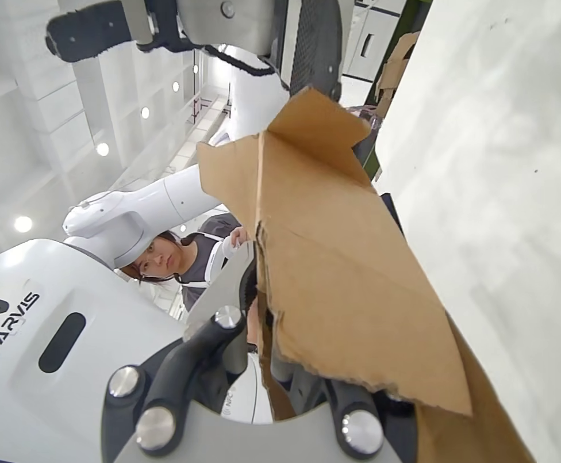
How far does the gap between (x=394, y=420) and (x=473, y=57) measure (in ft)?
1.268

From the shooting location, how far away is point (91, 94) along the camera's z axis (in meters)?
4.437

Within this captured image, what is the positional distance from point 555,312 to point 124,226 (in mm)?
566

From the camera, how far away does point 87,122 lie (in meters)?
4.508

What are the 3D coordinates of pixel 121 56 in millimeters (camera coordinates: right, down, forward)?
(-2824, -3103, 4639)

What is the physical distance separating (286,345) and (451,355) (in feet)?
0.177

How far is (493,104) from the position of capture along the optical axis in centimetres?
26.1

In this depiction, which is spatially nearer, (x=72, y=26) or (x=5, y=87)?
(x=72, y=26)

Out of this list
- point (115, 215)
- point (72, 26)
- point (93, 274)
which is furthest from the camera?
point (115, 215)

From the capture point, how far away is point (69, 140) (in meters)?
4.214

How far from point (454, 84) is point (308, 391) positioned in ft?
1.301

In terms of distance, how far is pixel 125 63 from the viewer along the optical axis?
15.661ft

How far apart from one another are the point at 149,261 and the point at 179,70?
22.659ft

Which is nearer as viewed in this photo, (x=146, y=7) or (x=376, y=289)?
(x=376, y=289)

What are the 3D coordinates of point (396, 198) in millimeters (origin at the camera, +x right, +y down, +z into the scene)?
(184, -54, 443)

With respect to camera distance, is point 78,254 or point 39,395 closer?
point 39,395

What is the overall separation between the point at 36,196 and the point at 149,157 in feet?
8.018

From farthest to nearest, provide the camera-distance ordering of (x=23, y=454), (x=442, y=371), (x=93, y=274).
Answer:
(x=93, y=274) → (x=23, y=454) → (x=442, y=371)

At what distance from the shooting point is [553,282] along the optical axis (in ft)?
0.582

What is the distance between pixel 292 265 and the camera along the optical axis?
7.8 centimetres

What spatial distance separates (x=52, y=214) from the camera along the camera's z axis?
421.2 cm

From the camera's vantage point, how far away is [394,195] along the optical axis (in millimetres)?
452

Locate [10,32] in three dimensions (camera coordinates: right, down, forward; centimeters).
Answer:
(-341.4, -253.2, 305.4)
